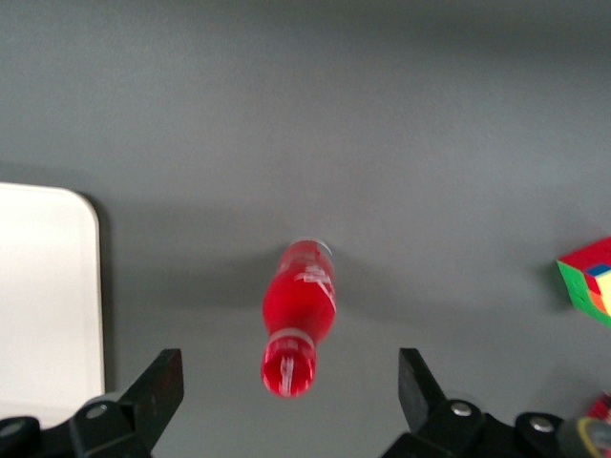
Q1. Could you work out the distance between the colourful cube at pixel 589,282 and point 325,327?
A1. 26 cm

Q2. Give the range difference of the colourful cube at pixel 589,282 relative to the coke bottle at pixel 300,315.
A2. 10 cm

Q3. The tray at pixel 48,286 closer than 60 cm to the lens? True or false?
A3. true

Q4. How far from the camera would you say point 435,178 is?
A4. 35 cm

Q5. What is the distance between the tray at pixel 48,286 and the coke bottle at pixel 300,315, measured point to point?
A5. 31 cm

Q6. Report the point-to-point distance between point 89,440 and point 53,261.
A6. 35 cm

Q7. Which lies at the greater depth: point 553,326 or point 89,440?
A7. point 553,326

